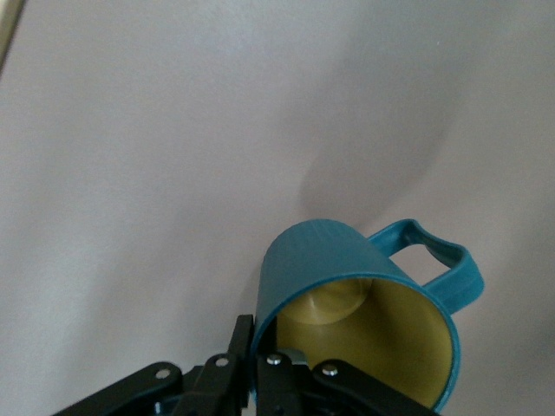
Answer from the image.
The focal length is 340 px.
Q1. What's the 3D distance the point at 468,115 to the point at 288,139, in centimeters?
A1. 15.5 centimeters

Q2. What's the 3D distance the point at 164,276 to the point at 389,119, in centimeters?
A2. 23.3 centimeters

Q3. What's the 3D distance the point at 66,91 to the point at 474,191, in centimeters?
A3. 34.7 centimeters

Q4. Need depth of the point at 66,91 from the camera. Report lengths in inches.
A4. 9.8 inches

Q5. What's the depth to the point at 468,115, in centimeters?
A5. 28.3 centimeters

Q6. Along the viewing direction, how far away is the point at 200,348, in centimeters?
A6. 31.1 centimeters

